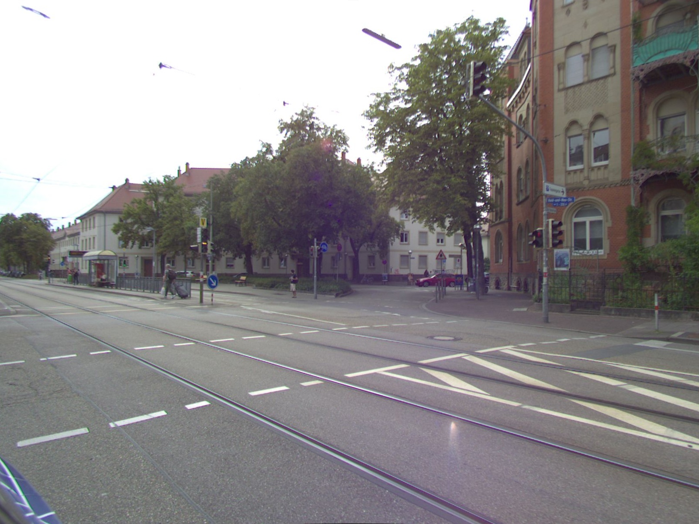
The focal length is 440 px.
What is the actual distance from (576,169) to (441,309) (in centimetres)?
938

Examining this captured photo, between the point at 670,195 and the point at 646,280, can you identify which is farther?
the point at 670,195

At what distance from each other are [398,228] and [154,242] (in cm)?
3487

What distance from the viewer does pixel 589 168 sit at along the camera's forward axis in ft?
65.5

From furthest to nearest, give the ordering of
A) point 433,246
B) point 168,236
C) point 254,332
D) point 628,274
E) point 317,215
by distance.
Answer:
point 433,246 → point 168,236 → point 317,215 → point 628,274 → point 254,332

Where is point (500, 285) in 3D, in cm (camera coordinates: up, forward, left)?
(-181, 3374, -1172)

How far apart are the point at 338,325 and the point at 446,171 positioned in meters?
12.1

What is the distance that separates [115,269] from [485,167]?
95.4 ft

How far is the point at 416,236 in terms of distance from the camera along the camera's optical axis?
56425 millimetres

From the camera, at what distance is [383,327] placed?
11456mm

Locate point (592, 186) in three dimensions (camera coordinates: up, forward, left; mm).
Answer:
(3352, 19666, -11044)

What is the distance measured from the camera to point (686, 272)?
15.4 meters

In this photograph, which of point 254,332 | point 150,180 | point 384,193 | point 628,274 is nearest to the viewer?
point 254,332

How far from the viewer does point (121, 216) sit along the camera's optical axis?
220ft

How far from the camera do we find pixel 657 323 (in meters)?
12.2

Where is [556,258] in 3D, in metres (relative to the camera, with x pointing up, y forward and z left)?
(0.13, 19.09, -9.14)

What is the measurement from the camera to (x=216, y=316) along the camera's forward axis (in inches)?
582

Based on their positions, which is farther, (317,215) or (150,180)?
(150,180)

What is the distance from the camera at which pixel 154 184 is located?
6390cm

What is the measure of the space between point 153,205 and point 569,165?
5777 centimetres

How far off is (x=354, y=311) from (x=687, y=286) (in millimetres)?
12117

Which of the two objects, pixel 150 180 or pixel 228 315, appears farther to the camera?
pixel 150 180

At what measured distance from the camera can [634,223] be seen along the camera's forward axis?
662 inches
